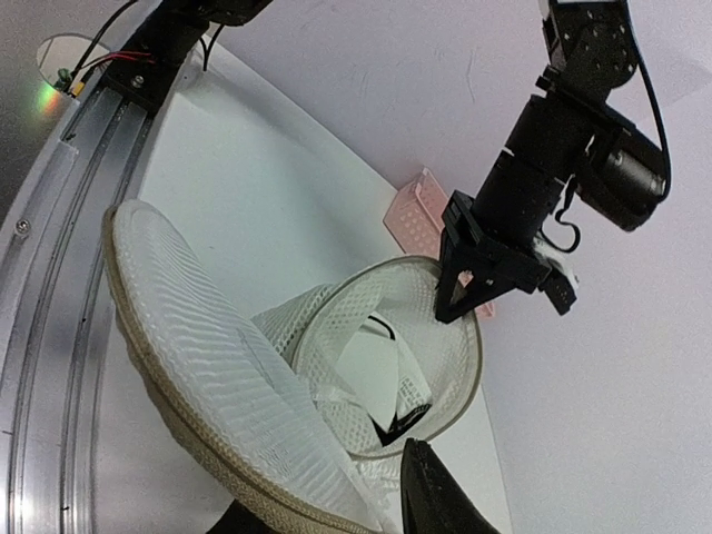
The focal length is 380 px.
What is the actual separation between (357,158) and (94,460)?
68.2 cm

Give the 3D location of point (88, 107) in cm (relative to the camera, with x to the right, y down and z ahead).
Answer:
(-22.6, -13.9, 26.0)

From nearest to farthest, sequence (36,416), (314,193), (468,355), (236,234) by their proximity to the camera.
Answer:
(36,416) → (468,355) → (236,234) → (314,193)

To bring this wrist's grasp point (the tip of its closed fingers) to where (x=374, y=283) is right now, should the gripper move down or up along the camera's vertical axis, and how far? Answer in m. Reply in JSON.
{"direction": "up", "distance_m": 0.040}

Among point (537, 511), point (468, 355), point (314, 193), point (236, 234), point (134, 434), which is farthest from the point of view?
point (537, 511)

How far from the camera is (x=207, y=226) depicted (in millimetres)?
338

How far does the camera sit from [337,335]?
0.265 meters

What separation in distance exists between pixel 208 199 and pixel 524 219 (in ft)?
0.937

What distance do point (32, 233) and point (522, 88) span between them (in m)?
0.806

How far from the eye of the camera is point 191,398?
6.5 cm

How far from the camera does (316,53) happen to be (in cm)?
56.5

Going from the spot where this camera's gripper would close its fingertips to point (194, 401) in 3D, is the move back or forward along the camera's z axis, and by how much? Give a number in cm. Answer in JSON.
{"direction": "back", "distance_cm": 2.9}

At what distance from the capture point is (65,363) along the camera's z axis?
0.585 feet

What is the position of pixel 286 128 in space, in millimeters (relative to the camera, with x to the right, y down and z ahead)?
(-96, -215, 559)

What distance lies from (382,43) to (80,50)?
46.5cm

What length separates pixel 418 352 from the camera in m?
0.317

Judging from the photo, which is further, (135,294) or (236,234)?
(236,234)

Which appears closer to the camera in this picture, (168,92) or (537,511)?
(168,92)

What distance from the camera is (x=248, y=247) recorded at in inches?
14.68

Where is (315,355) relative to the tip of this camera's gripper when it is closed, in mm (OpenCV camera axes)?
(-23, 8, 157)

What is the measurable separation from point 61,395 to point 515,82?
2.693 ft

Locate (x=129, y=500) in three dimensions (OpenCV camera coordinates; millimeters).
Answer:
(-132, 140, 175)

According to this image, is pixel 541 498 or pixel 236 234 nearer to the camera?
pixel 236 234

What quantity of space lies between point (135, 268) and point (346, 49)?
611 mm

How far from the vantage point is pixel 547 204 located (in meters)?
0.251

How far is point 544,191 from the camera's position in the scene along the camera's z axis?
0.804ft

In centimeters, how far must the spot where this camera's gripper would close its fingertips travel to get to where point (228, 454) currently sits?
4.2
